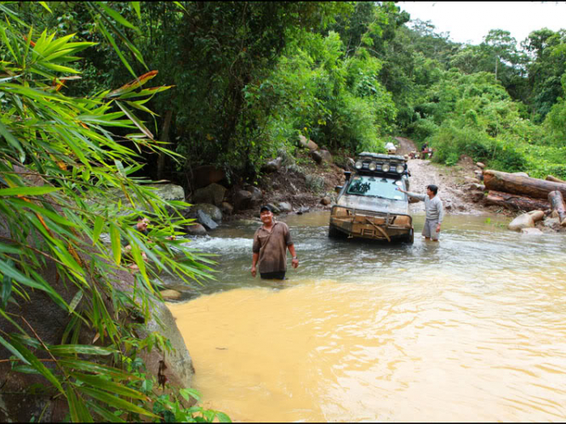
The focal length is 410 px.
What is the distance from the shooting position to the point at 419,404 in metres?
2.99

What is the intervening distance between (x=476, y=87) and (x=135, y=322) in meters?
34.4

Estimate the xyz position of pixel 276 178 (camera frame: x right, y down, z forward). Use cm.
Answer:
(-30, -146, 1762)

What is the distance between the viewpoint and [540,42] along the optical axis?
10.6 m

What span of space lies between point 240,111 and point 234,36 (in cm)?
233

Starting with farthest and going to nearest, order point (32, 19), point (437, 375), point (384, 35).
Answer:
point (384, 35)
point (32, 19)
point (437, 375)

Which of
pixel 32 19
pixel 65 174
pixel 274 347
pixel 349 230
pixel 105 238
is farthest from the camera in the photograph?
pixel 349 230

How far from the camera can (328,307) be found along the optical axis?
590 centimetres

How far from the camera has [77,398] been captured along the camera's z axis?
6.09 feet

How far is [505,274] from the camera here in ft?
24.4

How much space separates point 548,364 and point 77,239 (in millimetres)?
4110

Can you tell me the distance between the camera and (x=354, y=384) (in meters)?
3.57

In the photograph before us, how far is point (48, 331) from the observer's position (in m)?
2.50

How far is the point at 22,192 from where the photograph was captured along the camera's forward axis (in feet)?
4.70

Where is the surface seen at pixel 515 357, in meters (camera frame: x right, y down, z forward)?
(2.24, 1.40, 4.02)

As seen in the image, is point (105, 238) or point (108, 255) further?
point (105, 238)

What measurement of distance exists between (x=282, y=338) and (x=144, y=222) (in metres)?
2.61

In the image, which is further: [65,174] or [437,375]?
[437,375]

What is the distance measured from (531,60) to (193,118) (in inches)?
673

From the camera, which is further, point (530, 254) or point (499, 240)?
point (499, 240)

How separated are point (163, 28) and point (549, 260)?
9954mm

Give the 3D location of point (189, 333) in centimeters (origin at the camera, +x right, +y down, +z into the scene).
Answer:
(-111, 144, 485)

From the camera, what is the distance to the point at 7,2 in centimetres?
185
